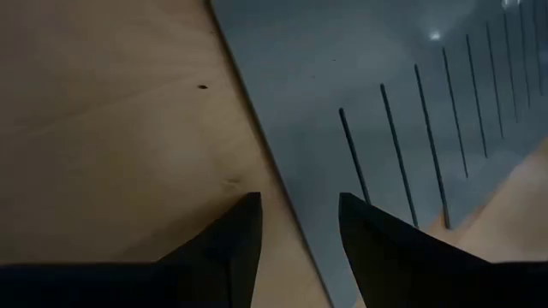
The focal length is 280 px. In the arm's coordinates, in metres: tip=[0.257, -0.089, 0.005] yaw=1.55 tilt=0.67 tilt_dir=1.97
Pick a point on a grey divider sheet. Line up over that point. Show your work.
Grey divider sheet: pixel (318, 50)
Going straight down, the gripper lands at: (284, 199)
Gap right in the picture ≈ 0.019 m
Gap up in the picture ≈ 0.064 m
Picture right, in the arm's axes = (cos(yaw), sin(yaw)) = (cos(1.55), sin(1.55)) = (0.021, 1.000)
Picture up, in the arm's axes = (-sin(yaw), cos(yaw)) = (-1.000, 0.021)
Move = gap right × picture right + gap up × picture up = 0.019 × (0.021, 1.000) + 0.064 × (-1.000, 0.021) = (-0.064, 0.020) m
Target = tip + move = (0.257, -0.089) + (-0.064, 0.020) = (0.193, -0.069) m
Length of the move = √((-0.064)² + 0.020²) = 0.067 m
Already lined up (within 0.02 m)? 0.067 ≥ 0.02, so no
